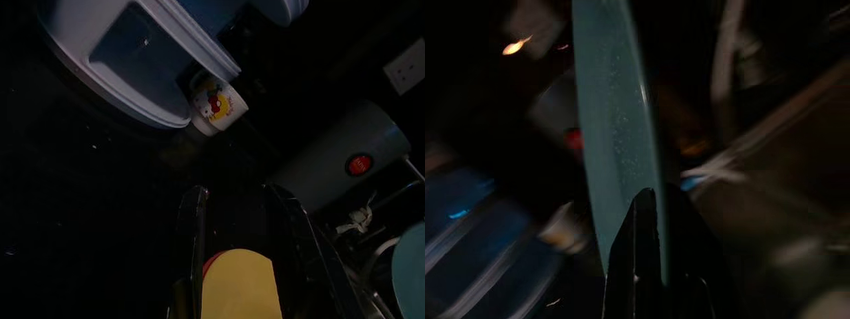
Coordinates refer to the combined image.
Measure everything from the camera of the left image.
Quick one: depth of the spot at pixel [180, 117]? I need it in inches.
15.8
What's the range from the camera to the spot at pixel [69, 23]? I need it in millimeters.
276
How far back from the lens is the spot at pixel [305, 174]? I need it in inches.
20.3
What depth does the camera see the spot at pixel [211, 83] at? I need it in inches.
17.8
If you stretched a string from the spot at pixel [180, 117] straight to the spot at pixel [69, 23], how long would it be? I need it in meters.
0.175
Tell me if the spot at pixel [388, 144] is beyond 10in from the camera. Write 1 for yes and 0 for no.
1
